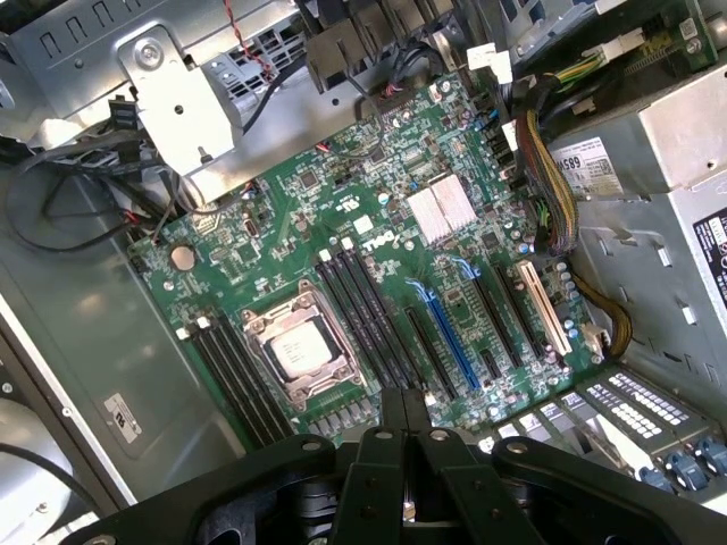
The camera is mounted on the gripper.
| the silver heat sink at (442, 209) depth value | 35.8 cm |
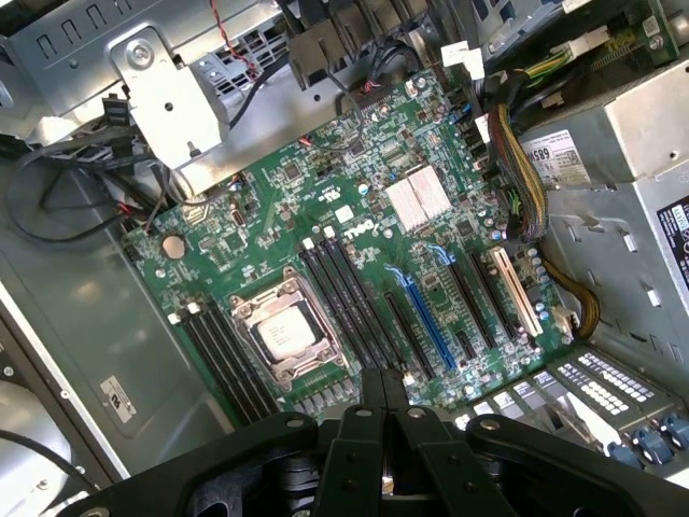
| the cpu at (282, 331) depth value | 37.6 cm |
